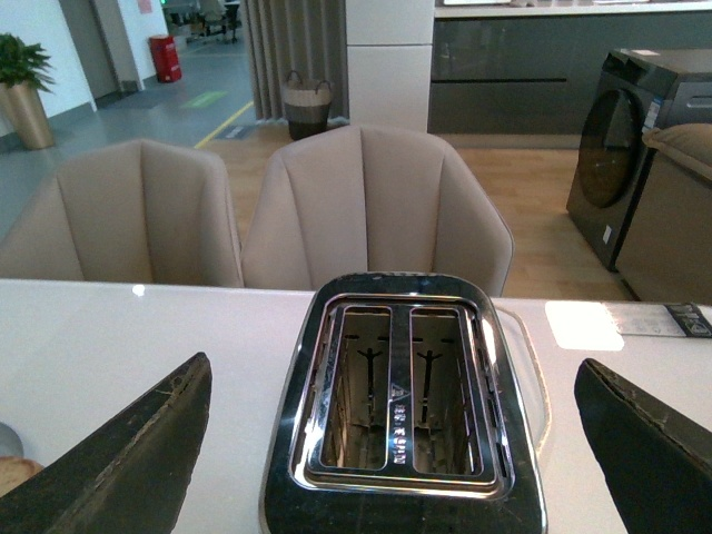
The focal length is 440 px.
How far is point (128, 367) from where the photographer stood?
0.572 metres

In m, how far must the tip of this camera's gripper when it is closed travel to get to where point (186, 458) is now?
0.046

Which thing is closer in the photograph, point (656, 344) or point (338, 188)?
point (656, 344)

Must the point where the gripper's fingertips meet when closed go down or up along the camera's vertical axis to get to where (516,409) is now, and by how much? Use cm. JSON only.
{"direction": "down", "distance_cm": 6.1}

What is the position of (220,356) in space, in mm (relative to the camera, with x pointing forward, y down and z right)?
(587, 112, -179)

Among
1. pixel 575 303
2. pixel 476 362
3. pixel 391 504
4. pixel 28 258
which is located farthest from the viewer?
pixel 28 258

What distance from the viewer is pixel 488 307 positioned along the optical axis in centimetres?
35.2

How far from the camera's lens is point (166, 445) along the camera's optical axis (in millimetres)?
79

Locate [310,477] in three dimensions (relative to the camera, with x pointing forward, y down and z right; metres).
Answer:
(0.234, 0.109, -0.024)

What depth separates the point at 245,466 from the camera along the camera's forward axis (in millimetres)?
448

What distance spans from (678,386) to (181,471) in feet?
2.029

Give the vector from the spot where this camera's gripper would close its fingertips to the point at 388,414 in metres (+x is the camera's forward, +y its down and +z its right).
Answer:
(0.165, 0.063, 0.012)

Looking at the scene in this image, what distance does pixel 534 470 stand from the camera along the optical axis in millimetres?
235

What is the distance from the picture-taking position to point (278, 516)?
21.8cm

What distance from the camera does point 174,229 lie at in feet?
2.701

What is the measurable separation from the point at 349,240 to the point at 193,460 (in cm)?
78.7

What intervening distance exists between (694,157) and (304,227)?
138.4 centimetres

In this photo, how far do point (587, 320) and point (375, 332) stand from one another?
0.407m

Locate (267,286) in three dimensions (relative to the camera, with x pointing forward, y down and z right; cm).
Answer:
(77.2, 2.5, -15.4)

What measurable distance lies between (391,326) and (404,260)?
56.2 centimetres

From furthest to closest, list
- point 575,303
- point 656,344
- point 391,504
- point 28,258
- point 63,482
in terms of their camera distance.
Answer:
point 28,258, point 575,303, point 656,344, point 391,504, point 63,482

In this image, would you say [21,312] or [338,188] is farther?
[338,188]

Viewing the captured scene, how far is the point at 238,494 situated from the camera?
424mm

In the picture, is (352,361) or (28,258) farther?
(28,258)

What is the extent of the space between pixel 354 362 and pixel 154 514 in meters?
0.312

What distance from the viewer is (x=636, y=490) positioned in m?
0.081

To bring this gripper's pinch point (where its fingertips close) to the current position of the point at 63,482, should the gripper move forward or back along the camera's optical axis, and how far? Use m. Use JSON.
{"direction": "back", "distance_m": 0.038}
